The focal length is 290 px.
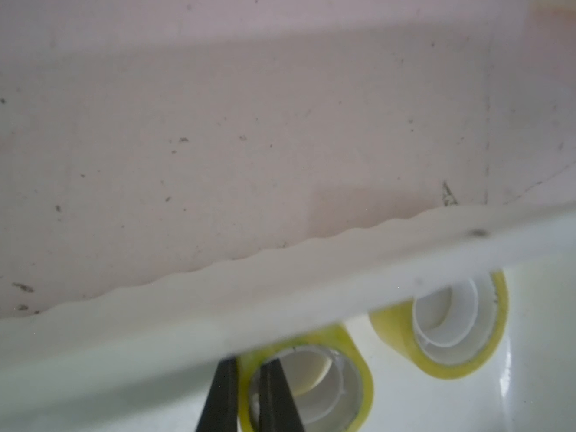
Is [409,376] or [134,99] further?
[409,376]

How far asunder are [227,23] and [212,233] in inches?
2.50

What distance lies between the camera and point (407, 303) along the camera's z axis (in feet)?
0.35

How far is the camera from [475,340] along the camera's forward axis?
0.377 feet

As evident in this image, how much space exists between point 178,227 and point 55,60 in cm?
5.7

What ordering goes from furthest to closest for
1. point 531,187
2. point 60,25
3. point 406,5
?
point 531,187
point 406,5
point 60,25

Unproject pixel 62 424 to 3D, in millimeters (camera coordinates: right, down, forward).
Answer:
(-70, 61, 83)

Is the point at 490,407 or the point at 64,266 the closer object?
the point at 64,266

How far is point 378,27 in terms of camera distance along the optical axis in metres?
0.11

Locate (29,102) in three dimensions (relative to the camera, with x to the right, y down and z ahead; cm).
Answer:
(-7.4, -3.1, 7.3)

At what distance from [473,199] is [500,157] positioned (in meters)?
0.02

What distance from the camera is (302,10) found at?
9.8 cm

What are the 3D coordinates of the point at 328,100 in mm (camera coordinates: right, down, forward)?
(13, -38, 105)

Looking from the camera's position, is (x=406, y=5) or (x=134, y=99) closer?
(x=134, y=99)

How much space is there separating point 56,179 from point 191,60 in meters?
0.05

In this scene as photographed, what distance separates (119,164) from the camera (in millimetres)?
83

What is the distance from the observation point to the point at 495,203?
0.13 meters

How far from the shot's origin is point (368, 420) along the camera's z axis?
0.12 meters

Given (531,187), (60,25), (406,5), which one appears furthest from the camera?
(531,187)

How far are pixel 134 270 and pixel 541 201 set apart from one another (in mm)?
168

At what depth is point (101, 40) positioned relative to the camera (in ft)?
0.26

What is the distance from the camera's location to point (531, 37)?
0.13m
